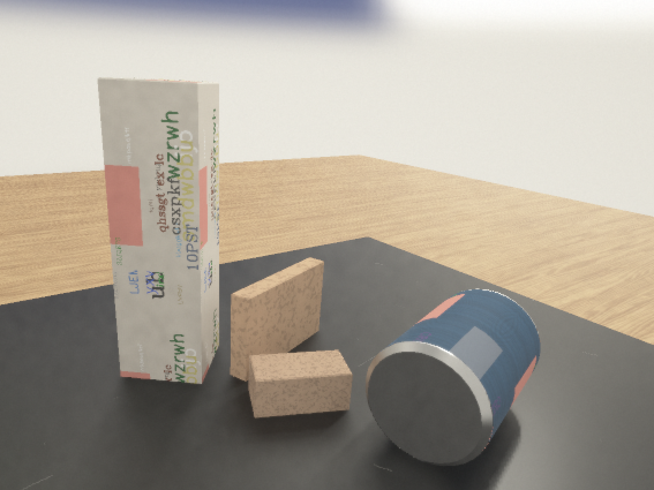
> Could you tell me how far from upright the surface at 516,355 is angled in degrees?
33
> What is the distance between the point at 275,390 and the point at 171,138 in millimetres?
165
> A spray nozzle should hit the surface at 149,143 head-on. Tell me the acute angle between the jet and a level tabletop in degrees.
0
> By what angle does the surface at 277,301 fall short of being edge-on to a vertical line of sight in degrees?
0
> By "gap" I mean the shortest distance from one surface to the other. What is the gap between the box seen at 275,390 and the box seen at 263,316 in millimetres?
10
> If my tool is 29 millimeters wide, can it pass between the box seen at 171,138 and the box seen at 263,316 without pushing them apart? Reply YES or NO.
NO
